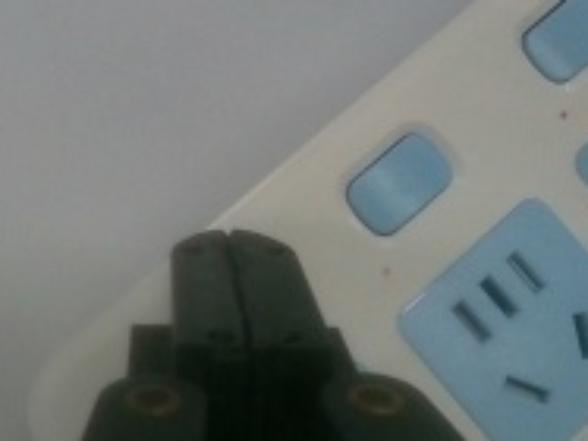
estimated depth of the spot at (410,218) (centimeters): 12.1
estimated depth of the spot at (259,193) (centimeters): 11.7
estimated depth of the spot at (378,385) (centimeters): 7.6
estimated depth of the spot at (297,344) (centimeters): 7.8
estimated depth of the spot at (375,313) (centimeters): 11.8
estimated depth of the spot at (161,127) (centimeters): 14.3
